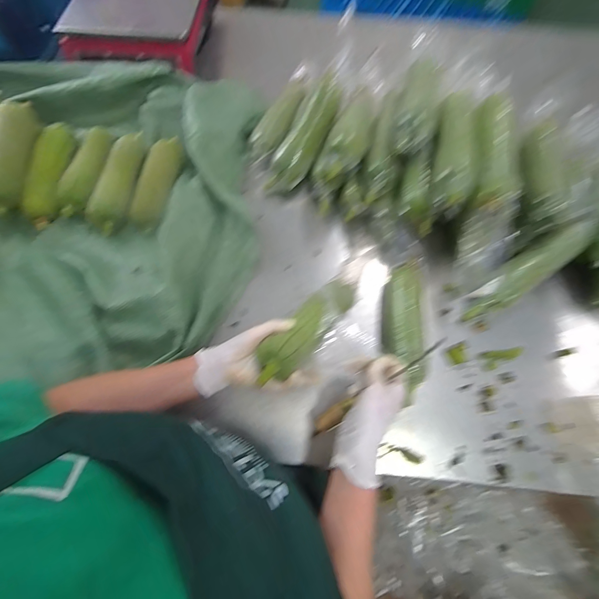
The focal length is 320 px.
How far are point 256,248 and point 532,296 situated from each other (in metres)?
0.513

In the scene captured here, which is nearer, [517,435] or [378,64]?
[517,435]

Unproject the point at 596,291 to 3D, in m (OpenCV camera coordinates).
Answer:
(0.503, -0.014, 0.545)

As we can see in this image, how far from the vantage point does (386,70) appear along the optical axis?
0.668 m

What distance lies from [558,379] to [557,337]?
0.079 m

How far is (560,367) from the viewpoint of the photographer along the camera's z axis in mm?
531

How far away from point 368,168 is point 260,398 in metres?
0.424

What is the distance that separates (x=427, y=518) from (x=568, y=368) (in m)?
0.375

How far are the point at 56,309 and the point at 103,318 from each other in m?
0.109

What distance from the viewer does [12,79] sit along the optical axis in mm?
713

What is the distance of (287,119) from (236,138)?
0.368 feet

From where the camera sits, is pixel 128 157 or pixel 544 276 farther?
pixel 128 157

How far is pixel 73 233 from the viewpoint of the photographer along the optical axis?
2.049 ft

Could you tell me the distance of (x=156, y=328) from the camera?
49.7 centimetres

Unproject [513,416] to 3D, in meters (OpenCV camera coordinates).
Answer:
(0.331, 0.181, 0.498)

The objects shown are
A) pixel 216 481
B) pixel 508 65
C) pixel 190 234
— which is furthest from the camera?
pixel 508 65

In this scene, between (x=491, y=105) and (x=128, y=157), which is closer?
(x=491, y=105)

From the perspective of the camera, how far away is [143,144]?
651mm

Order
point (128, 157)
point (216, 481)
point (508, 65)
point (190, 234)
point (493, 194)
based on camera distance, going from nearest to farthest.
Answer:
point (216, 481) → point (493, 194) → point (190, 234) → point (128, 157) → point (508, 65)

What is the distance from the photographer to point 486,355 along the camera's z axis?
21.18 inches

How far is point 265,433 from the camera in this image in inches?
19.59

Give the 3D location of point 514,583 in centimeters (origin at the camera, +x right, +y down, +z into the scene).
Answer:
(38.9, 51.3, 58.1)

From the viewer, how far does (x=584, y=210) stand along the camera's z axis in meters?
0.536
